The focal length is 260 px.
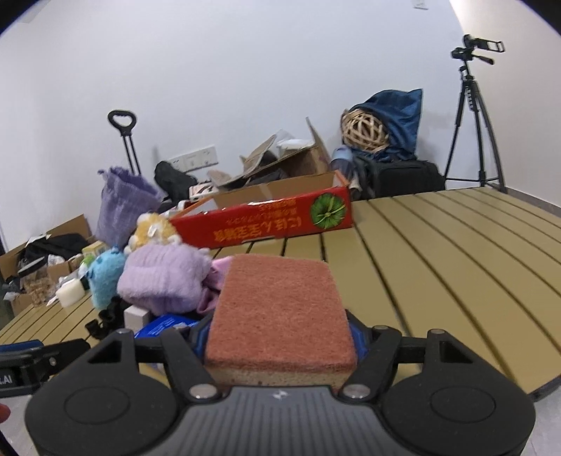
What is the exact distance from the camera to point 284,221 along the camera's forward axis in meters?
0.431

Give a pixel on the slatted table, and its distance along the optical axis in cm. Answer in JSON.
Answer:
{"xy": [438, 252], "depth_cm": 28.3}

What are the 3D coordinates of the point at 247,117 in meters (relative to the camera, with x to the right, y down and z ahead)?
(-0.160, -0.620, 1.072)

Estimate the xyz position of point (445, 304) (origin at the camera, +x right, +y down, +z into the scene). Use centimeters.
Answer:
(14.5, 4.6, 19.7)

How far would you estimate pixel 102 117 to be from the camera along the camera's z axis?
1.081 m

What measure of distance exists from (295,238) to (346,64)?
1.002 metres

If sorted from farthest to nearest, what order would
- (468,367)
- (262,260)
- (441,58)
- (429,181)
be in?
(441,58)
(429,181)
(262,260)
(468,367)

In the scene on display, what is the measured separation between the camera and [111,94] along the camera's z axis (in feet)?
3.375

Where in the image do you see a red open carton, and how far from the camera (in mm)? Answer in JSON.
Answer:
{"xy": [274, 224], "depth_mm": 436}

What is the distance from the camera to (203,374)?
6.4 centimetres

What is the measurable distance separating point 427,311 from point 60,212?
203.8cm

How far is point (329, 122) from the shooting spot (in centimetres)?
104.9

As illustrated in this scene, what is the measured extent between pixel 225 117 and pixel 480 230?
1.123m

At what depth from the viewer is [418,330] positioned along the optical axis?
17.9 cm

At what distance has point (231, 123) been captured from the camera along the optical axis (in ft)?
3.565

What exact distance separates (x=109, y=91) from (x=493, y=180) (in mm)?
2000

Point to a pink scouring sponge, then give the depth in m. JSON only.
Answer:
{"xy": [281, 312], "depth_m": 0.115}

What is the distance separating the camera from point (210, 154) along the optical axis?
1150mm

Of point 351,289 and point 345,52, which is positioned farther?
point 345,52

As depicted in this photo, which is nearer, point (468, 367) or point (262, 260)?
point (468, 367)
